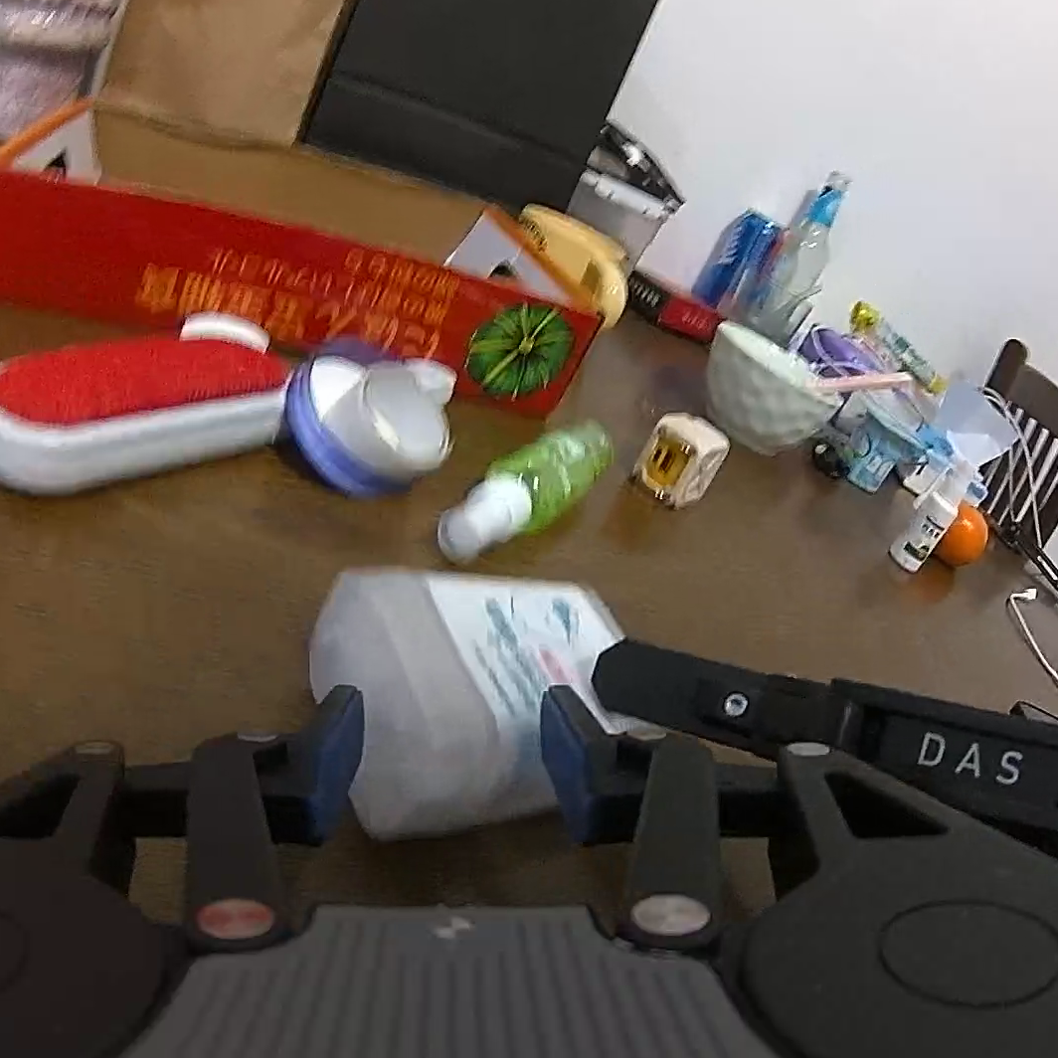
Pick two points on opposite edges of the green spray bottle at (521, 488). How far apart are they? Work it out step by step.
Actual size ≈ 3.2 cm
Edge pixels: (504, 457), (543, 528)
Size in pixels = √((543 - 504)² + (528 - 457)²) = 81 px
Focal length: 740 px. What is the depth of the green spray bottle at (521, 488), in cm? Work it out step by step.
Distance from the camera = focal length · actual size / size in pixels = 740 · 3.2 / 81 = 29.2 cm
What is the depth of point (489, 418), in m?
0.396
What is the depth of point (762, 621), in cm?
34.0
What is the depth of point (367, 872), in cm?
16.5
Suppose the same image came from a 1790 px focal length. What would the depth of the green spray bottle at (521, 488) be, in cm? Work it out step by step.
Distance from the camera = focal length · actual size / size in pixels = 1790 · 3.2 / 81 = 70.7 cm
